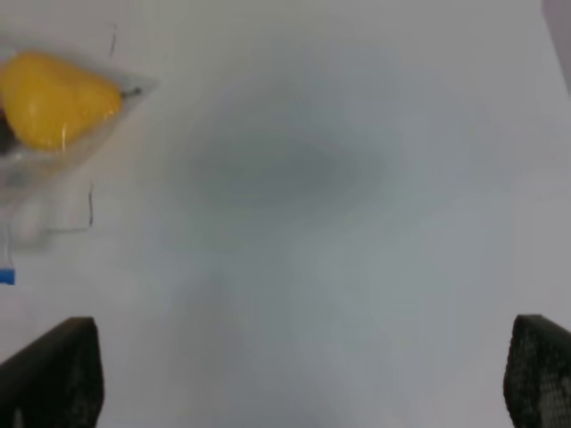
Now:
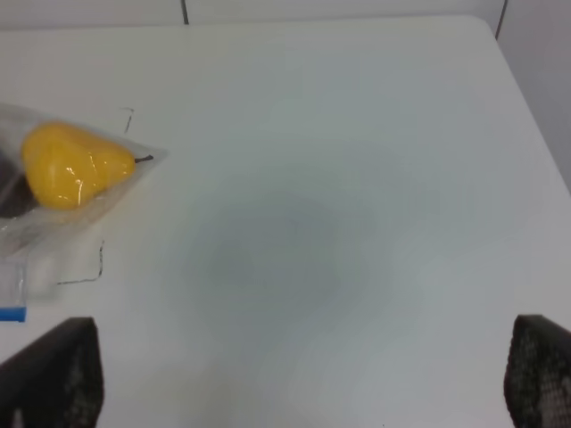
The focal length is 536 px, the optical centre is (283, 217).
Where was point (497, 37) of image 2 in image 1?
out of view
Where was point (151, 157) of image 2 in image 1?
[139, 90]
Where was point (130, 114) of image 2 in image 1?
[115, 35]
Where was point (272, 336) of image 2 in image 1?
[268, 295]
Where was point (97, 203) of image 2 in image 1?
[83, 143]
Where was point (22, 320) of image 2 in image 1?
[12, 283]
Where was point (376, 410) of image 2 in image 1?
[369, 374]
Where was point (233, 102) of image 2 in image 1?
[227, 22]
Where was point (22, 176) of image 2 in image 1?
[1, 113]
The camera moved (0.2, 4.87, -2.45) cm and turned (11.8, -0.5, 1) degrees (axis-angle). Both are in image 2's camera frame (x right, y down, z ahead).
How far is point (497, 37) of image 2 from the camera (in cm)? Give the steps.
Match in image 1: out of view, so can't triangulate
Estimated depth ≈ 69.9 cm
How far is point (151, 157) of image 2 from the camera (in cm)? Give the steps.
Match in image 1: (139, 90)
Lens distortion: small
Corrected for the turn = (139, 90) rotated by (-11.8, 0.5, -1) degrees = (147, 205)
Shift in y = 205 - 157 = 48 px
Pixels from centre = 205 - 217 = -12 px
Depth = (focal length · move down - pixels from centre · move ahead) / shift = (536 · 4.87 - (-12) · (-2.45)) / 48 = (2610.32 - 29.4) / 48 = 2580.92 / 48 = 53.8 cm
